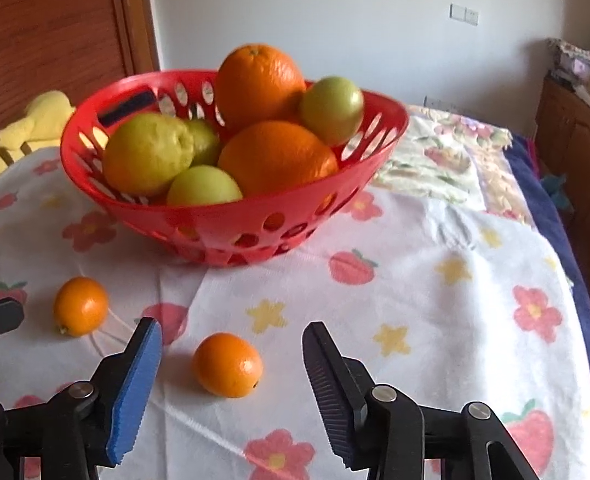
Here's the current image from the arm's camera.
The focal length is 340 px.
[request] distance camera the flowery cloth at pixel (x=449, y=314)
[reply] 208 millimetres.
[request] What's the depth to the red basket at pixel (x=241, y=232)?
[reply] 159 millimetres.
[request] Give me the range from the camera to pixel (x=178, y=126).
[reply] 199 millimetres.
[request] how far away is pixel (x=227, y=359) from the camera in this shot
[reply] 150 millimetres.
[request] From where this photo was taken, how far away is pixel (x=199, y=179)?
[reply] 192 millimetres.
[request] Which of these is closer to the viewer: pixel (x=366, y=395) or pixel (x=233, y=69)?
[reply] Pixel (x=366, y=395).
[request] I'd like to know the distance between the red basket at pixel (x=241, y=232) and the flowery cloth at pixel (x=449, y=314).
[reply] 150 millimetres.
